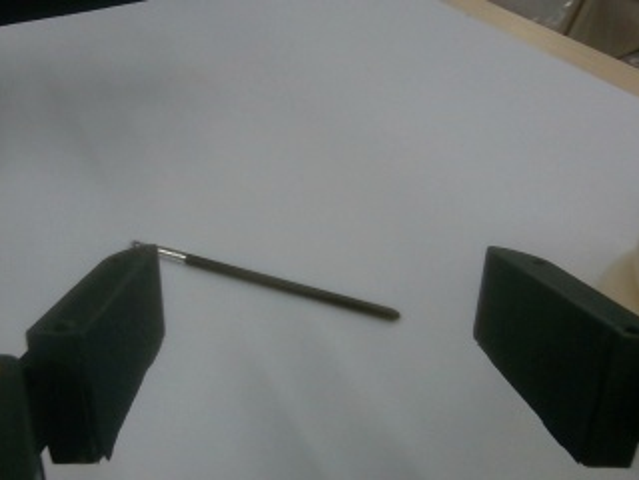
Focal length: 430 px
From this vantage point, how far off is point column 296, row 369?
About 20 cm

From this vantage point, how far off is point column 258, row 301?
About 22 cm

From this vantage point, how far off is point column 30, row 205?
About 25 cm

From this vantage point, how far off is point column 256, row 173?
About 28 cm

